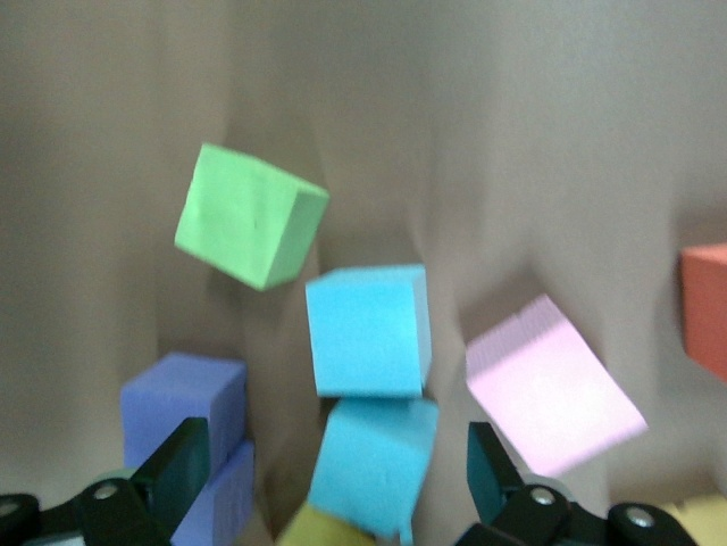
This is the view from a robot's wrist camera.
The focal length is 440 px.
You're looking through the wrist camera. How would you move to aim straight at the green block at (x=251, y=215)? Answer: left: 5.3 centimeters, up: 8.9 centimeters
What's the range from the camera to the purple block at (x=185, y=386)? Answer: about 27.7 centimeters
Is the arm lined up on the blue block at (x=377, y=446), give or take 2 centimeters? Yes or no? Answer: no
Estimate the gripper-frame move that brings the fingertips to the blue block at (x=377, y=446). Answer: right: 1.6 centimeters, down: 3.7 centimeters, forward: 7.4 centimeters
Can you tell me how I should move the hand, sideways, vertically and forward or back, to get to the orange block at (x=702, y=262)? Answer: right: 18.1 centimeters, up: 6.5 centimeters, forward: 6.4 centimeters
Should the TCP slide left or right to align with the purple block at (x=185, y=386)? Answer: left
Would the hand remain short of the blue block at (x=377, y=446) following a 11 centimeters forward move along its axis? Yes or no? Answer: no
